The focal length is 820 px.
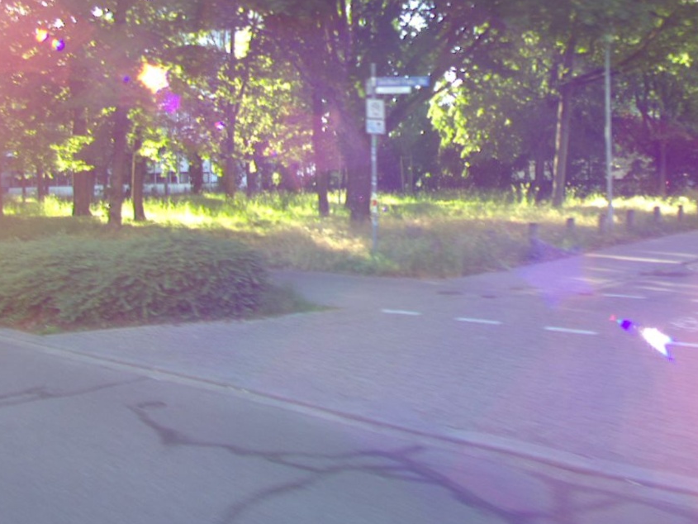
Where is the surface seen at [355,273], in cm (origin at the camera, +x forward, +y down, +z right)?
(1283, 16, 9)

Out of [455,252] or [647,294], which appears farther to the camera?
[455,252]

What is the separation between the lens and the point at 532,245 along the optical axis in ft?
46.7

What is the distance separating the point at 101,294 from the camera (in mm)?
9088

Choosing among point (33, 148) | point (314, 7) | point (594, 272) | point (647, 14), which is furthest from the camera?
point (33, 148)

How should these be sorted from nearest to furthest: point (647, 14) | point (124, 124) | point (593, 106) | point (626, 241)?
point (647, 14), point (626, 241), point (124, 124), point (593, 106)

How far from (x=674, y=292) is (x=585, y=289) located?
103 centimetres

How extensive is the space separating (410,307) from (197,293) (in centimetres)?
242

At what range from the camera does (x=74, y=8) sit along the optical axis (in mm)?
16359

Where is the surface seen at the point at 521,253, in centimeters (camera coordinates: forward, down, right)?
(1344, -15, 278)

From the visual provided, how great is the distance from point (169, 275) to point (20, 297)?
168 cm

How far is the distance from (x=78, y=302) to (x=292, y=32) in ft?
26.9

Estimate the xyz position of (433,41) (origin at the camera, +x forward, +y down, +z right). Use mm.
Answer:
(16092, -4244, 1665)

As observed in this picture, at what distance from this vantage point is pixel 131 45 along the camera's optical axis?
16.7 metres

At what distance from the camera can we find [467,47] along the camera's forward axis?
18.9m

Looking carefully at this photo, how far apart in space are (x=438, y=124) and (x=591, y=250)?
20.5 metres

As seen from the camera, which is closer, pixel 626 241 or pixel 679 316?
pixel 679 316

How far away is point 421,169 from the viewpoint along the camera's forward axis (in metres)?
47.2

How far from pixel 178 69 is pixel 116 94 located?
3422 millimetres

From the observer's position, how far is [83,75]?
1951cm

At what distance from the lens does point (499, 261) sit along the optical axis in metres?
12.6

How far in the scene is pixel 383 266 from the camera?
493 inches

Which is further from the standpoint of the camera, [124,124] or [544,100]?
[544,100]
